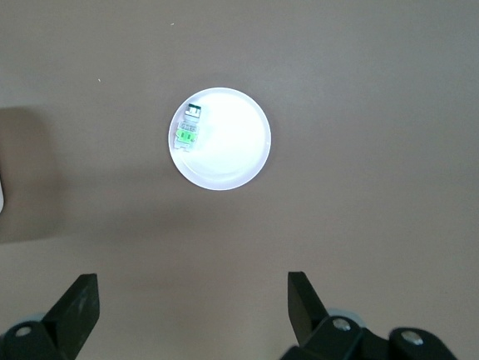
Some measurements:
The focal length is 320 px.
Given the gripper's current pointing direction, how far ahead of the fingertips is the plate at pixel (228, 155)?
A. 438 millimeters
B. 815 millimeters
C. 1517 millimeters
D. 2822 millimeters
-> A. 438 millimeters
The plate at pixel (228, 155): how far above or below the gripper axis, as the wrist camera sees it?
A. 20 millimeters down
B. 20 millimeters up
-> B. 20 millimeters up
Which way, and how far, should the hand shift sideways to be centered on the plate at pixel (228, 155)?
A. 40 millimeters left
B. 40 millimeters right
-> B. 40 millimeters right
